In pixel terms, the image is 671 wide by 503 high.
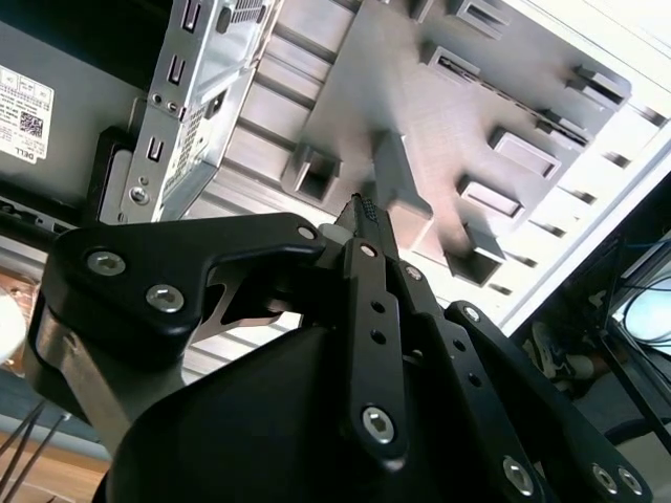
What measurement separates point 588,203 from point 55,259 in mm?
420

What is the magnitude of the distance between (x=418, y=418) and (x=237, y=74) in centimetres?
23.4

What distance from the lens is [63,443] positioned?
0.75 m

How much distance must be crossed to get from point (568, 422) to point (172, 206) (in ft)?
0.86

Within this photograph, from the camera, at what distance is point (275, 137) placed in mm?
357

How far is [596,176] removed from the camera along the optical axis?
1.193ft

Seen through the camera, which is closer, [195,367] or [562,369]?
[195,367]

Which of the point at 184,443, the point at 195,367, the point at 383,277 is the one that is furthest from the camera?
the point at 195,367

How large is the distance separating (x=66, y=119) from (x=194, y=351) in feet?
1.16

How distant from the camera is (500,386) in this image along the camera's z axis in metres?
0.10

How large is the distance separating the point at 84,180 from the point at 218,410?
194 mm

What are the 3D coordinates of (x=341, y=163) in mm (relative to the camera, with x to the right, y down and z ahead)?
(6, -72, 358)

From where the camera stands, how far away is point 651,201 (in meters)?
1.15

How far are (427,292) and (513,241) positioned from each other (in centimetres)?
31.5

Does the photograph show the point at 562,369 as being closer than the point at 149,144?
No

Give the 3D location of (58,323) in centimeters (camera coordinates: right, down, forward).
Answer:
(-5.2, 1.4, 7.7)

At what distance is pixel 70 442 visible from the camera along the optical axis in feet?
2.46

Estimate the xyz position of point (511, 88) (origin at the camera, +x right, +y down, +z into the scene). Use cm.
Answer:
(13.8, -12.5, 32.2)

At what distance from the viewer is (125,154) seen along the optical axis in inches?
7.54

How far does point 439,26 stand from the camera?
0.992ft

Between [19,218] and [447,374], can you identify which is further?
[19,218]

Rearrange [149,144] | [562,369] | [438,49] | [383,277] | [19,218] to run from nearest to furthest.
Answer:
[383,277]
[149,144]
[19,218]
[438,49]
[562,369]

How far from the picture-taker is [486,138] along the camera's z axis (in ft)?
1.13
